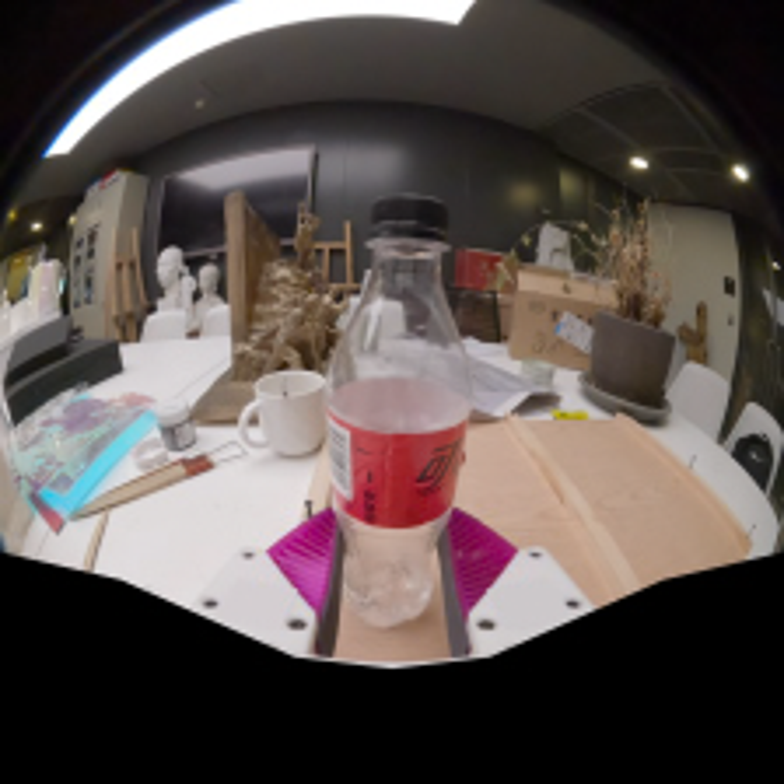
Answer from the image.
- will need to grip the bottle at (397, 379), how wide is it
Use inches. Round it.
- From the image, the width of the bottle at (397, 379) is estimated at 2 in.
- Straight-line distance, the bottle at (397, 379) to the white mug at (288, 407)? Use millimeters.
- The distance of the bottle at (397, 379) from the white mug at (288, 407) is about 267 mm.
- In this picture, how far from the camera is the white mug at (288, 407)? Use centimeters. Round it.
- The white mug at (288, 407) lies at roughly 33 cm from the camera.
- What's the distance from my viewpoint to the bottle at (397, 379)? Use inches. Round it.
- From the viewpoint of this photo, the bottle at (397, 379) is 3 in away.
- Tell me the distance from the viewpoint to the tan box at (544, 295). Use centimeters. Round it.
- Relative to the camera, the tan box at (544, 295) sits at a depth of 78 cm.
